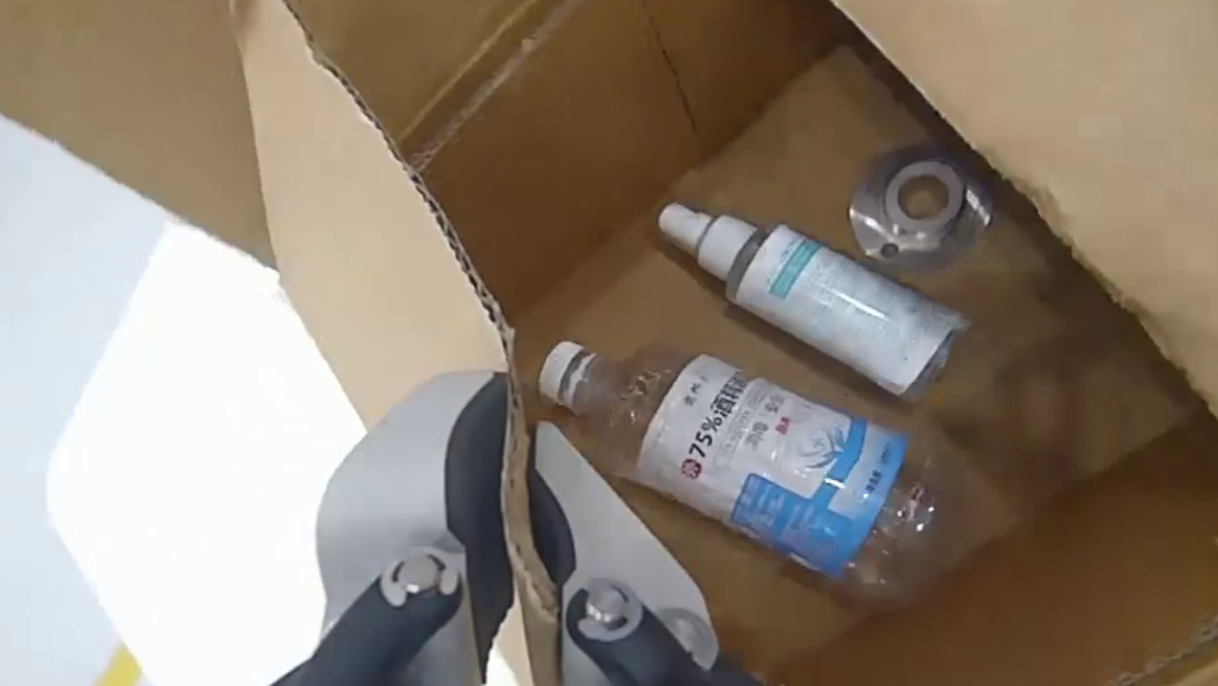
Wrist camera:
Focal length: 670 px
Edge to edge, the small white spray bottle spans 3.7 centimetres.
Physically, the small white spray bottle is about 13.4 centimetres in length.
